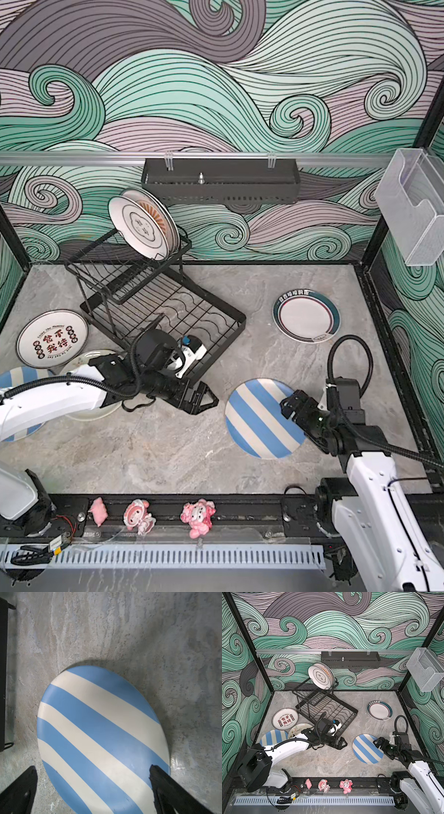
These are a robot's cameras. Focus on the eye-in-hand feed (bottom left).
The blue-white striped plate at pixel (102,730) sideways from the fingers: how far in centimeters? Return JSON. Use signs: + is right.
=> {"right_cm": 1.4}
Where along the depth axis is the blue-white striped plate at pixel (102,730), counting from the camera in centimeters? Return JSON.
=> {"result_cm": 15.7}
